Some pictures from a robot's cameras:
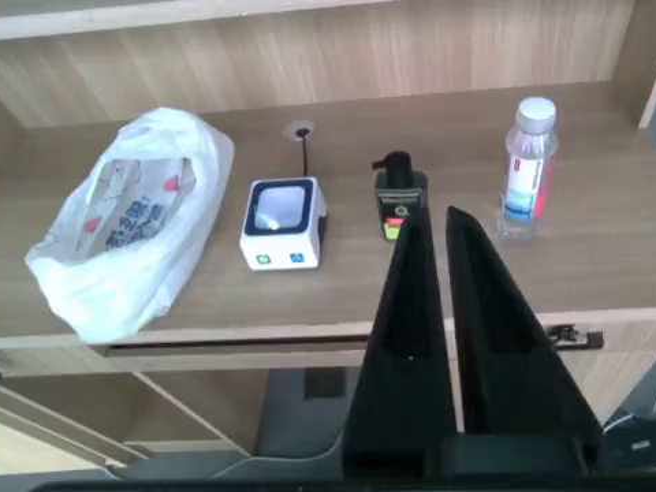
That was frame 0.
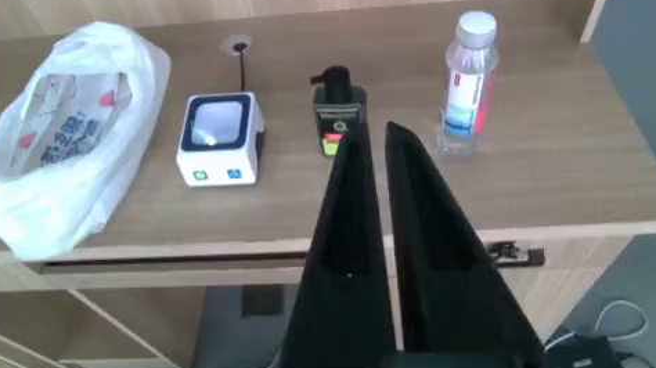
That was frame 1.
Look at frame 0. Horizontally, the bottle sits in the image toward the right.
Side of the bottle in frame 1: right.
